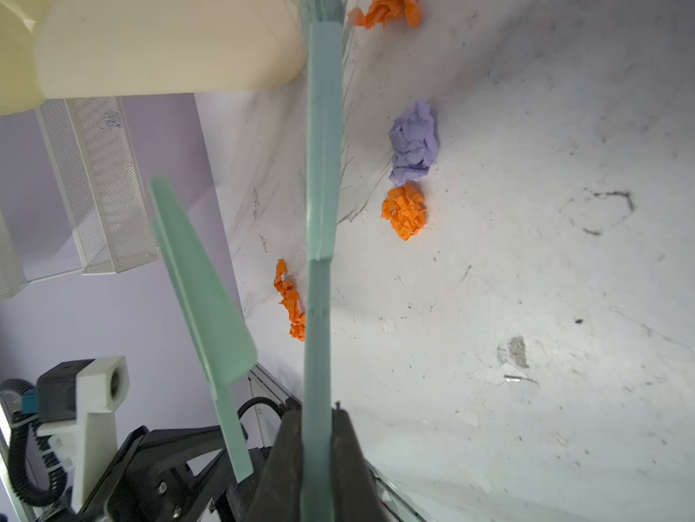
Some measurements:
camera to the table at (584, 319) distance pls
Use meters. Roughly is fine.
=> 0.16 m
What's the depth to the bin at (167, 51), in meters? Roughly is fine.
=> 0.18 m
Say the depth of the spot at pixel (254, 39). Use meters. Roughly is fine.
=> 0.22 m
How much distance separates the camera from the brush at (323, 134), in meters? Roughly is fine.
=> 0.08 m
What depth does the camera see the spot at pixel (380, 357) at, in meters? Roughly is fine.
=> 0.29 m
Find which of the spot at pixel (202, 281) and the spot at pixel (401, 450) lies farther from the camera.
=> The spot at pixel (401, 450)
